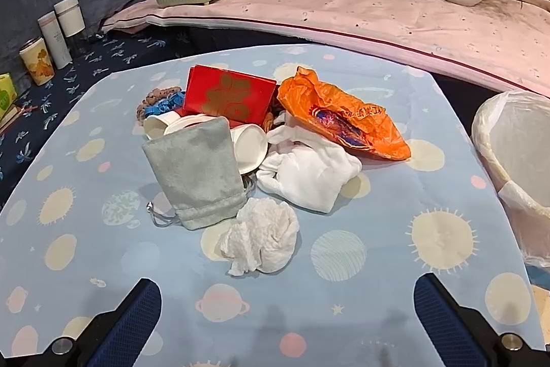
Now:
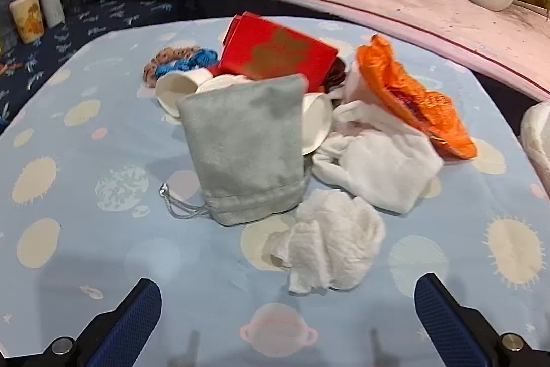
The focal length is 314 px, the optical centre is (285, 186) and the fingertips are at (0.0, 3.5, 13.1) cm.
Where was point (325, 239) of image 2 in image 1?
[250, 234]
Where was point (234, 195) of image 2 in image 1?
[192, 207]
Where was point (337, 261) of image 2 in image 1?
[258, 250]
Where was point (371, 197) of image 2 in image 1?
[299, 201]
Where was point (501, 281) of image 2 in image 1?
[422, 267]
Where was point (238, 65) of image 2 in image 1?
[198, 106]
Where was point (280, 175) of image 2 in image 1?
[222, 190]
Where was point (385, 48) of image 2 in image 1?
[307, 77]
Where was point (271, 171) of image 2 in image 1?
[215, 188]
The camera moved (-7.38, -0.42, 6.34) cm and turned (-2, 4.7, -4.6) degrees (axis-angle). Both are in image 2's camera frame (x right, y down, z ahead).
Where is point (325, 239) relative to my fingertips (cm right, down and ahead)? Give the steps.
Same point in image 1: (250, 234)
Lens distortion: small
With the camera's turn undone = (250, 234) rotated by (2, -4.7, 4.6) degrees = (221, 219)
Parallax in x = 221 - 325 = -104 px
Pixels from centre = 221 - 285 = -64 px
Depth = (focal length * move right - pixels from centre * move ahead) / parallax = (314 * (-7.38) - (-64) * 6.34) / (-104) = (-2317.32 - (-405.76)) / (-104) = -1911.56 / (-104) = 18.4 cm
Right of the camera = (x - centre x) * depth / focal length = (325 - 285) * 18.4 / 314 = 2.3 cm
Down from the camera = (y - centre y) * depth / focal length = (239 - 186) * 18.4 / 314 = 3.1 cm
From the fingertips = (right, down, depth) - fingertips = (2.3, 3.1, 18.4) - (0.0, 3.5, 13.1) = (2.3, -0.4, 5.3) cm
Between the fingers? no
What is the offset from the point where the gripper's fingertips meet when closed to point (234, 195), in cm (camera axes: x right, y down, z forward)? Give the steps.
Same point in image 1: (192, 207)
Lens distortion: small
With the camera's turn undone = (192, 207) rotated by (2, -4.7, 4.6) degrees = (162, 188)
Parallax in x = 162 - 234 = -72 px
Pixels from centre = 162 - 285 = -123 px
Depth = (focal length * move right - pixels from centre * move ahead) / parallax = (314 * (-7.38) - (-123) * 6.34) / (-72) = (-2317.32 - (-779.82)) / (-72) = -1537.5 / (-72) = 21.4 cm
Right of the camera = (x - centre x) * depth / focal length = (234 - 285) * 21.4 / 314 = -3.5 cm
Down from the camera = (y - centre y) * depth / focal length = (195 - 186) * 21.4 / 314 = 0.6 cm
From the fingertips = (right, down, depth) - fingertips = (-3.5, 0.6, 21.4) - (0.0, 3.5, 13.1) = (-3.5, -2.9, 8.3) cm
Between the fingers? no
